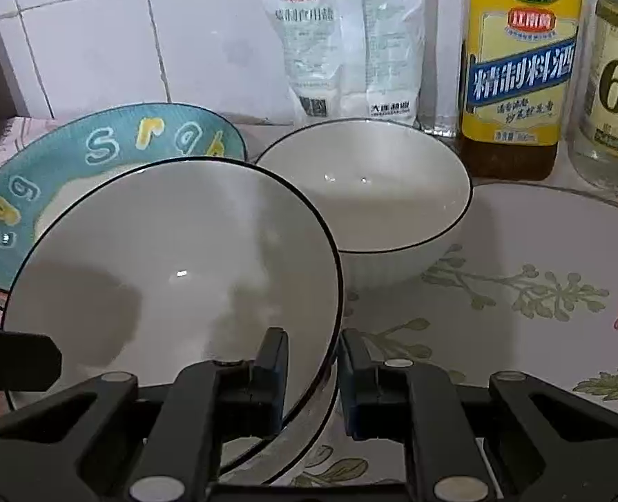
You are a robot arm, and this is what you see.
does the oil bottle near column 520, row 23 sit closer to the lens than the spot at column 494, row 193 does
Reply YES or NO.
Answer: YES
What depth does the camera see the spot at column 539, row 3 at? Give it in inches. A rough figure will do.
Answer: 10 in
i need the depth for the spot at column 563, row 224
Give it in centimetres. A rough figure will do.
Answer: 32 cm
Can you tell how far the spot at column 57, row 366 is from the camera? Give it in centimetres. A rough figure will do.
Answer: 15 cm
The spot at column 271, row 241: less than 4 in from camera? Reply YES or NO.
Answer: NO
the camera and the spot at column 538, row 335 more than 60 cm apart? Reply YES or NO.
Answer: NO
